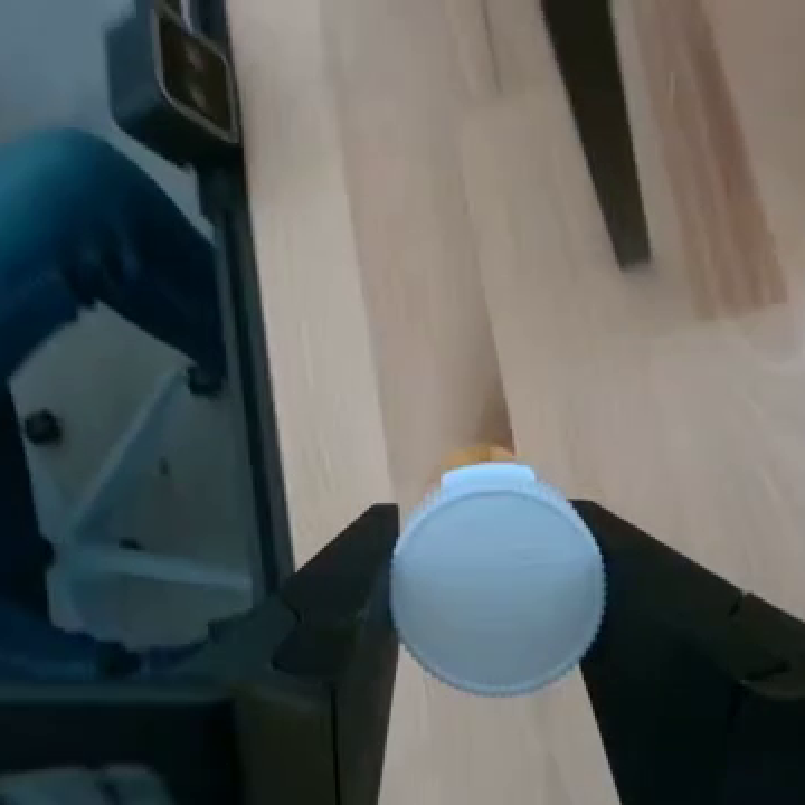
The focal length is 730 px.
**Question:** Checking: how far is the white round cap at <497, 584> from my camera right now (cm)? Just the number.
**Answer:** 8.1

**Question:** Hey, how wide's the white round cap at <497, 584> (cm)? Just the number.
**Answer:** 2.5

